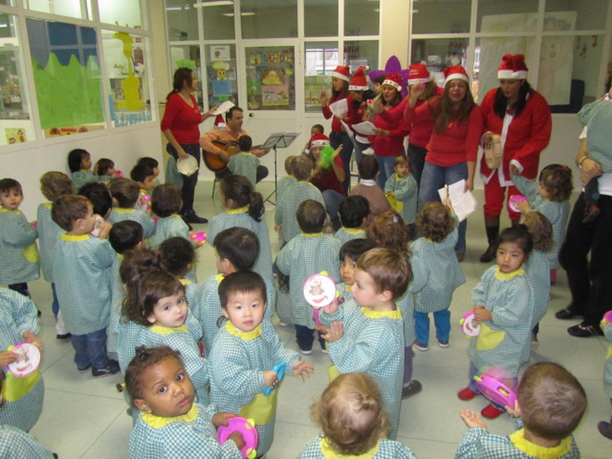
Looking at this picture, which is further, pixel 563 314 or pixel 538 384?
pixel 563 314

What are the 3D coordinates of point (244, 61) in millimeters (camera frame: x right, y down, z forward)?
(-1093, -2974, 8477)

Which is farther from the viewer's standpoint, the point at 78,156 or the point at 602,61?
the point at 602,61

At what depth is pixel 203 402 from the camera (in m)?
2.11

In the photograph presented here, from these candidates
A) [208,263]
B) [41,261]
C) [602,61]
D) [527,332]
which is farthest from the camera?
[602,61]

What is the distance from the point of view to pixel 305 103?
855 centimetres

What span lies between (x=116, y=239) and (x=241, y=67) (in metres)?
6.64

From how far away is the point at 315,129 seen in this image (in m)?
6.12

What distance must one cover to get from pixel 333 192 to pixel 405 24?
14.3 ft

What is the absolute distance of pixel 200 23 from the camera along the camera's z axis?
8312 millimetres

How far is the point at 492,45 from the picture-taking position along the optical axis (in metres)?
7.75

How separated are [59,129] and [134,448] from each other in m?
4.57

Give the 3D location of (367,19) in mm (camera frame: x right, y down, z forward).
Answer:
(1055, -3589, 8188)

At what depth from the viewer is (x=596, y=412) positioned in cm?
255

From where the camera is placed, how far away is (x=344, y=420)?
4.09 feet

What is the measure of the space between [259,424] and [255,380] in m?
0.33

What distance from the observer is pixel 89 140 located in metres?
5.51

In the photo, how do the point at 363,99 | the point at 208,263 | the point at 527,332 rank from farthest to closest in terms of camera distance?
the point at 363,99
the point at 208,263
the point at 527,332

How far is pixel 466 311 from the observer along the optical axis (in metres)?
3.73

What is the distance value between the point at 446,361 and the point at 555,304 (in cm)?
132

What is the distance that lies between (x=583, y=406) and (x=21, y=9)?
17.7 feet

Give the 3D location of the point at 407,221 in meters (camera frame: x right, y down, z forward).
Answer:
(1.08, -0.09, 5.12)

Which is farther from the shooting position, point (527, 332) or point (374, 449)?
point (527, 332)
